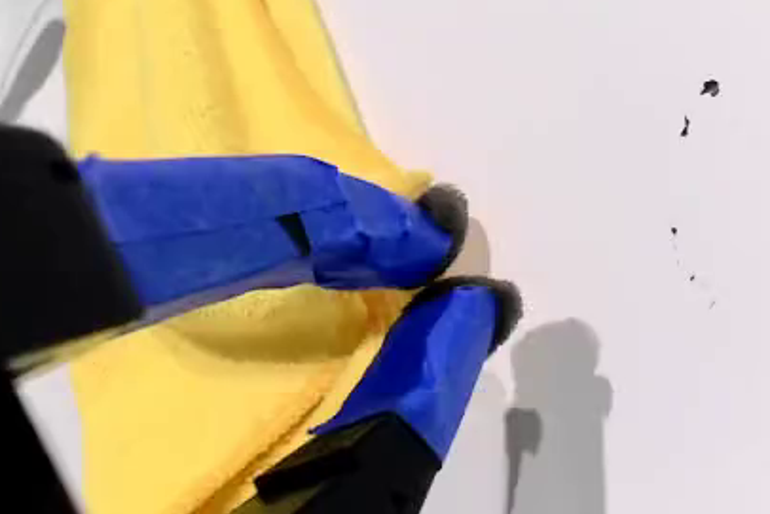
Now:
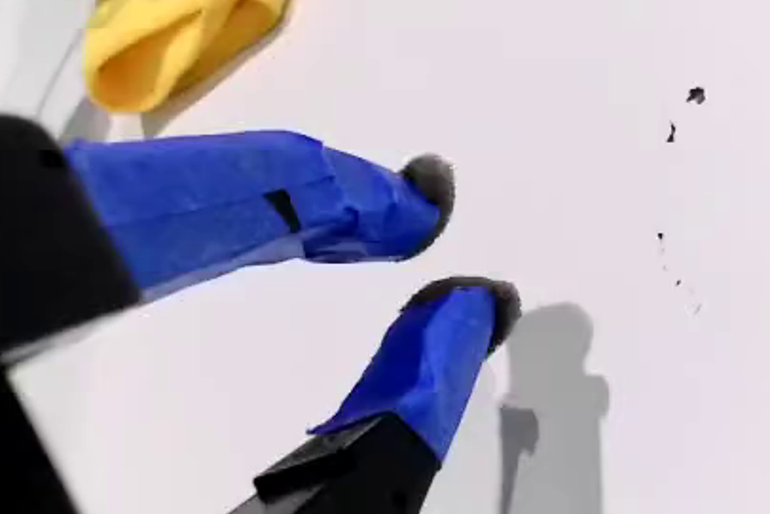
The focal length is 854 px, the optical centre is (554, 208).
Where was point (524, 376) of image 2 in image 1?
[530, 381]
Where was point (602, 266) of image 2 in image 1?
[612, 263]
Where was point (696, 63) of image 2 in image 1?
[708, 55]
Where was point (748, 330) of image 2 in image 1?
[761, 328]
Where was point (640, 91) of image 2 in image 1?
[651, 85]
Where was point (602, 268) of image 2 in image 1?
[612, 264]
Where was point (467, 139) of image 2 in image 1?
[475, 135]
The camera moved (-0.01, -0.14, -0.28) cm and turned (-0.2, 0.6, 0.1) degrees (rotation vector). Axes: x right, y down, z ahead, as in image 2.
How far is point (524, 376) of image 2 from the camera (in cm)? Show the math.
Match in image 1: (530, 381)
Lens distortion: small
Without the rotation = (530, 381) rotated by (0.2, -0.6, -0.1) degrees = (521, 378)
Shift in x = 521 − 524 = -3 px, too small to triangulate
Depth ≈ 16.3 cm
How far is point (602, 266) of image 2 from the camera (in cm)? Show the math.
Match in image 1: (612, 263)
Lens distortion: small
Without the rotation = (612, 263) rotated by (0.2, -0.6, -0.1) degrees = (603, 260)
Shift in y = 260 − 266 = -6 px, too small to triangulate
Depth ≈ 16.1 cm
